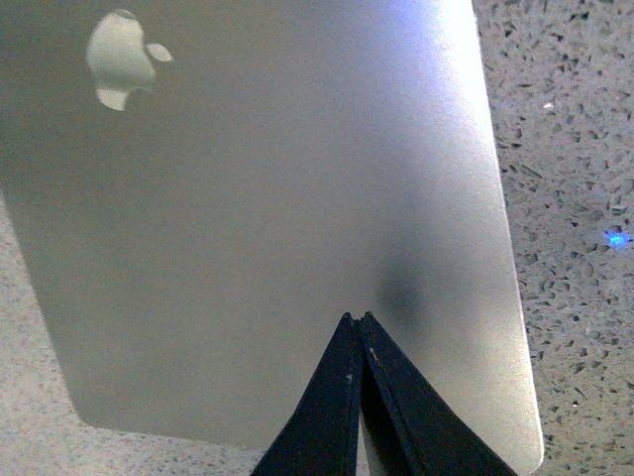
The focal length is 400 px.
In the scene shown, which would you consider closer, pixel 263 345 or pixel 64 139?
pixel 263 345

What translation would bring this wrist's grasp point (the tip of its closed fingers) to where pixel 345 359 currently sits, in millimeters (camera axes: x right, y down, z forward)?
(-3, 2, -23)

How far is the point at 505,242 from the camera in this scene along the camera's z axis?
97 millimetres

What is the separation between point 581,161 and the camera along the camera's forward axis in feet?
0.31

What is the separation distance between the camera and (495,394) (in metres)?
0.11

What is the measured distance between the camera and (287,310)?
0.13 m

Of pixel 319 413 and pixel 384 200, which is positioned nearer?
pixel 319 413

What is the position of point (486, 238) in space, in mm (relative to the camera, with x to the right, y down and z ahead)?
(43, -1, 99)

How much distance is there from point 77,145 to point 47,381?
15.4 centimetres

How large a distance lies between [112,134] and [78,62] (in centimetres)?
3.0

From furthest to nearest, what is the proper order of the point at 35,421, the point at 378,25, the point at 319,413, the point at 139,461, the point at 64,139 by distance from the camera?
the point at 35,421 > the point at 139,461 > the point at 64,139 > the point at 378,25 > the point at 319,413

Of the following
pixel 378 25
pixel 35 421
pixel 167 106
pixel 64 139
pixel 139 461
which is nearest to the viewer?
pixel 378 25

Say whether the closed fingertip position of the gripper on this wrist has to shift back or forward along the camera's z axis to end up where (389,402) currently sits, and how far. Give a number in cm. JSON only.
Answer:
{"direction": "back", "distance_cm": 3.1}

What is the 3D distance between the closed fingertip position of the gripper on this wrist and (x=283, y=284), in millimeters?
32

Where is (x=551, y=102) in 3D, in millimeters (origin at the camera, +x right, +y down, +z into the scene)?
(55, -33, 92)

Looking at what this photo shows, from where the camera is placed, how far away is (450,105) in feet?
0.31

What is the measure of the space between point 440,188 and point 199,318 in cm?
9.9

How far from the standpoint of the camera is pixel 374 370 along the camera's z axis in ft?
0.26

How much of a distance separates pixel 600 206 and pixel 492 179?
0.03 m

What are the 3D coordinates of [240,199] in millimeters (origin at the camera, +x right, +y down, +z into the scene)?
(-24, -14, 126)

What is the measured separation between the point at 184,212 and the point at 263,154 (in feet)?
0.13

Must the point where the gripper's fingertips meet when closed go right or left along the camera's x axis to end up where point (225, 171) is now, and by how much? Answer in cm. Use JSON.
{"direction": "left", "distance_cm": 3.8}

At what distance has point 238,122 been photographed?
0.12m

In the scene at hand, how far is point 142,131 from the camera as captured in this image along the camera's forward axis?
139 mm

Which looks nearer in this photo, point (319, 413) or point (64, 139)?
point (319, 413)

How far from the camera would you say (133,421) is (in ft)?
0.59

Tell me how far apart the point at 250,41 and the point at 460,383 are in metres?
0.11
